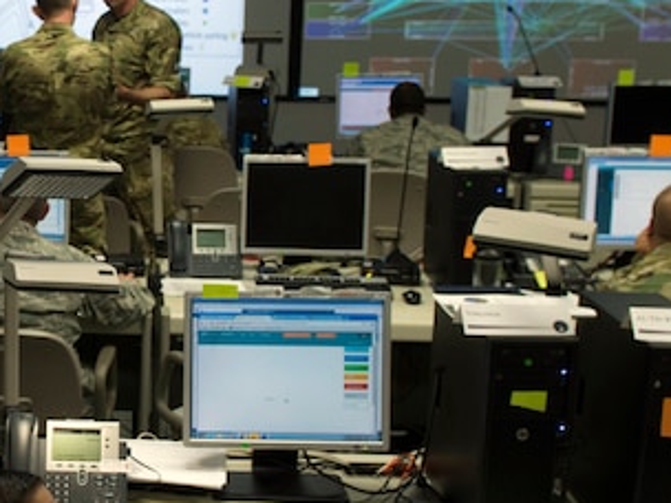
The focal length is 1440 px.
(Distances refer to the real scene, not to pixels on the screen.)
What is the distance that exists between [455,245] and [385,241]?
79 centimetres

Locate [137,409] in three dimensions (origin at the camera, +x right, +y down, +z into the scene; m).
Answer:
(-0.68, 0.55, 4.94)

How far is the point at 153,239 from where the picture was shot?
6061 millimetres

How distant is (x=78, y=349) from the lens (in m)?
4.83

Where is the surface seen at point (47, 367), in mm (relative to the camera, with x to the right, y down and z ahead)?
(-788, 316, 3879)

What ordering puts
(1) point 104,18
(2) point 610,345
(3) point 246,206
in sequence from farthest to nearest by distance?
(1) point 104,18
(3) point 246,206
(2) point 610,345

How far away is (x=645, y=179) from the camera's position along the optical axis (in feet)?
20.4

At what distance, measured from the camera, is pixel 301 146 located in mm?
8742

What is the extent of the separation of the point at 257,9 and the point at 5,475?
763 cm

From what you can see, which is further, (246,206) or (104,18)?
(104,18)

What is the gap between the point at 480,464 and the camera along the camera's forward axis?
9.48 feet

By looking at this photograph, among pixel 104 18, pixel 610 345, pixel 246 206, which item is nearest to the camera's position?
pixel 610 345

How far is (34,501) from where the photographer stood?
197 centimetres

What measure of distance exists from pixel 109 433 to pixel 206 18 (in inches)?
261

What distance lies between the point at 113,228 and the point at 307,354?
3133 mm

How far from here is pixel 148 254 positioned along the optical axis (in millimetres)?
5592

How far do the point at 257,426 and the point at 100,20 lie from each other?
4.24m

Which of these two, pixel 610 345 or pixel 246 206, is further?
pixel 246 206

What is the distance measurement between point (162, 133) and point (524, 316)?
3.68 metres

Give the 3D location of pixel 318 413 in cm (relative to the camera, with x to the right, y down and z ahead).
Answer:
(-4, 35, 316)

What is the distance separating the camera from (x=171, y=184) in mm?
6663

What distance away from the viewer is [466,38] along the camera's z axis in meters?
9.70
